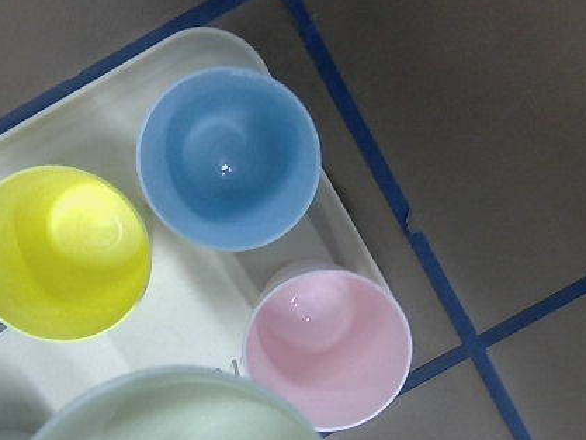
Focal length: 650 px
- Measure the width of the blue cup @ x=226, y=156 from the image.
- 76 mm.
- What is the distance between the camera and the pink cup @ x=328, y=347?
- 363 mm.
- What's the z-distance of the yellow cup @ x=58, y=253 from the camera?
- 349 mm.
